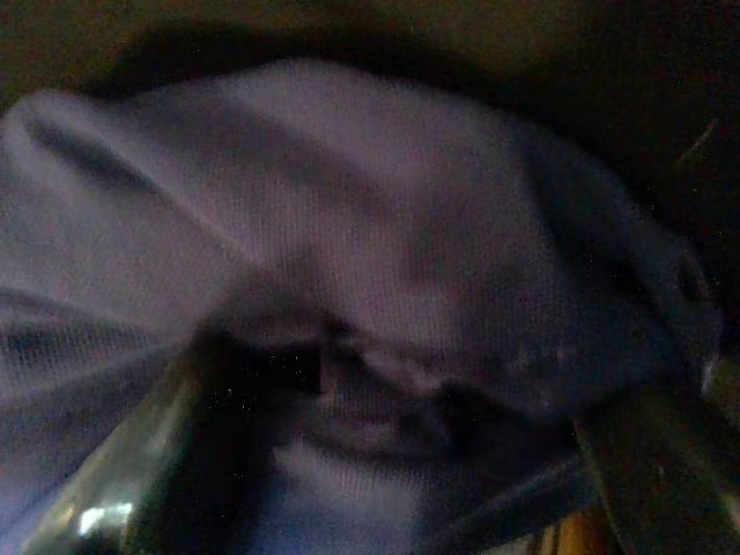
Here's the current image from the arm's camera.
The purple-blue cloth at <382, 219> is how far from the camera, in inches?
It's about 2.7 in away.
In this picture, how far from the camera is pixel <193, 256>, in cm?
I'd estimate 7.8 cm.
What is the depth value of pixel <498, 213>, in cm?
Estimated at 6.7 cm.
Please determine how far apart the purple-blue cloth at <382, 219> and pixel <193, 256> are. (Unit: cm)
I'd say 3.3 cm.
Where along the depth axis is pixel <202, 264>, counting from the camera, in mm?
It's 78 mm away.
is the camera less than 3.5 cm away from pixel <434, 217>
Nope
